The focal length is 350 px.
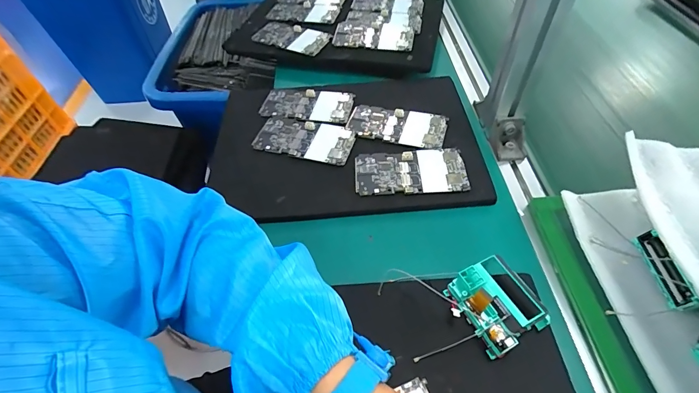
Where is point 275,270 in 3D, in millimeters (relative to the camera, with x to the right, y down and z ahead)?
(-57, 57, 270)

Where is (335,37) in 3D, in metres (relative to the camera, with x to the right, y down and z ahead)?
(-0.024, -0.265, 0.588)

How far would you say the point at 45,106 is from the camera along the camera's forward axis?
963 millimetres

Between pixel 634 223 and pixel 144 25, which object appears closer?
pixel 634 223

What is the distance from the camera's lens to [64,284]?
21.1 cm

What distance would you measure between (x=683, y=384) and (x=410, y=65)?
48.7 centimetres

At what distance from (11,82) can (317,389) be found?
1.112 m

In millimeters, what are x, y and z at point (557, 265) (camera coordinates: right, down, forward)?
(210, 70, 356)

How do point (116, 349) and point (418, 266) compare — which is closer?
point (116, 349)

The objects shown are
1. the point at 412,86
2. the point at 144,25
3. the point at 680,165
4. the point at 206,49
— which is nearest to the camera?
the point at 680,165

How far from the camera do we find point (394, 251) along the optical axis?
0.396 m

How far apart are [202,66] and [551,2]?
0.713m

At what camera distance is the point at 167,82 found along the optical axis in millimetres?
745

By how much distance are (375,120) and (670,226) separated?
1.082 feet

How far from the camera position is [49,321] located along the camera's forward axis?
17.7 centimetres

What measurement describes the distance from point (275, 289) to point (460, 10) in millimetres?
2708

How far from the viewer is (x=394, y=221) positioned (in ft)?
1.330

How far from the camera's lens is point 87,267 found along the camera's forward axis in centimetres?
22.3

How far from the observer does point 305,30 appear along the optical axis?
614mm

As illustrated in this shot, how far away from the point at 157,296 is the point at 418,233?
0.261 m

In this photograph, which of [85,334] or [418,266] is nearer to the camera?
[85,334]

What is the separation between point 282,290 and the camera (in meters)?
0.259

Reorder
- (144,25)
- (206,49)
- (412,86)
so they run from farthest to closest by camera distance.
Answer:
(144,25) → (206,49) → (412,86)
